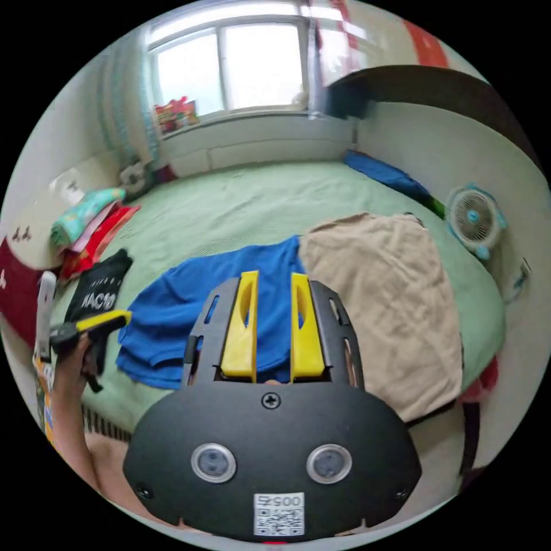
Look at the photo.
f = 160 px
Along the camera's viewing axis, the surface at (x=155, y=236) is 56.5 cm out.
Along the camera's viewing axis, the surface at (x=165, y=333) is 30.7 cm out.
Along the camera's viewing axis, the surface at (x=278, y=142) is 114.6 cm out.
